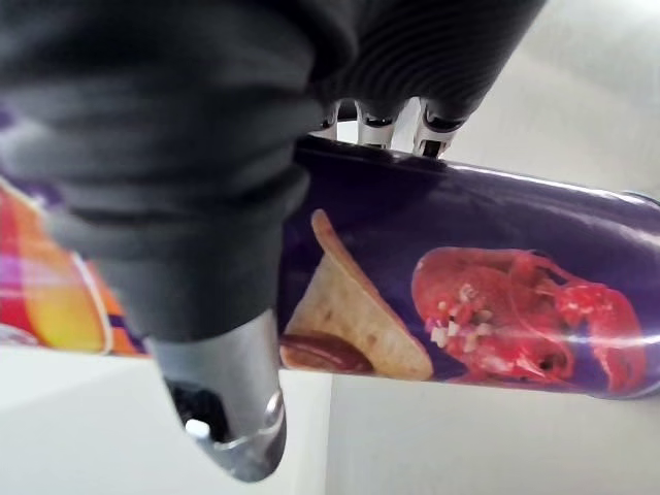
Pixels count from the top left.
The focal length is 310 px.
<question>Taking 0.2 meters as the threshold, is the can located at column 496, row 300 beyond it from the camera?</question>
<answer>no</answer>
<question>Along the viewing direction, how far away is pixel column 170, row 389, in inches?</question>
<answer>2.9 inches</answer>
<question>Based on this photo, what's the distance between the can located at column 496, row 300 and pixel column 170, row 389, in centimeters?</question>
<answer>9.4 centimeters</answer>
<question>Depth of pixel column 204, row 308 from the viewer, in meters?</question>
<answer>0.061 meters</answer>
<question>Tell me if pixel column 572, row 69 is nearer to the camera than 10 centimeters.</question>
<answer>no</answer>
